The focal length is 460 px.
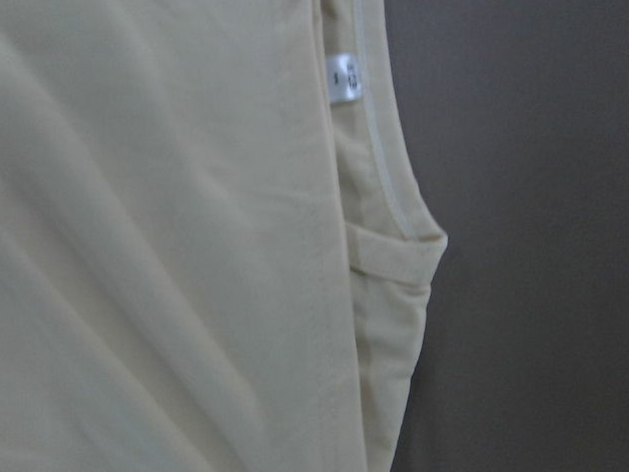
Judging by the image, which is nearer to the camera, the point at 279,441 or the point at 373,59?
the point at 279,441

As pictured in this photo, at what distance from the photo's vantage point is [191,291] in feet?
0.66

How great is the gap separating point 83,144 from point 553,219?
0.22m

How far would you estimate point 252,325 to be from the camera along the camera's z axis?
0.20 meters

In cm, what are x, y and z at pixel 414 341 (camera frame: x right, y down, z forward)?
(4.4, 4.6, 20.2)

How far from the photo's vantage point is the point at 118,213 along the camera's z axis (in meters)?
0.20

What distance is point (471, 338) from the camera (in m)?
0.21

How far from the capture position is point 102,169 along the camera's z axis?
0.669 ft

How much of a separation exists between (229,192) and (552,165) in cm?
15.3

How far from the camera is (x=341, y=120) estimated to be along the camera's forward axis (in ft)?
0.71

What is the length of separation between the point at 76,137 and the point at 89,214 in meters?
0.04

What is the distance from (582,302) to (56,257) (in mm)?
236

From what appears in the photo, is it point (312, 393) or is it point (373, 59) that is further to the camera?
point (373, 59)

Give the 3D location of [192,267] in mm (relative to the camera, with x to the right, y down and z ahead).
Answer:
(-53, 13, 201)

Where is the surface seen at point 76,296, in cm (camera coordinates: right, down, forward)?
(-10.1, 2.6, 19.7)

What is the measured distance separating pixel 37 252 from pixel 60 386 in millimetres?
57

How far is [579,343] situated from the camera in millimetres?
211

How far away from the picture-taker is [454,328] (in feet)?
0.69

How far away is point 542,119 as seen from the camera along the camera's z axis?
223mm

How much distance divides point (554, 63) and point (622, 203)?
0.08 metres
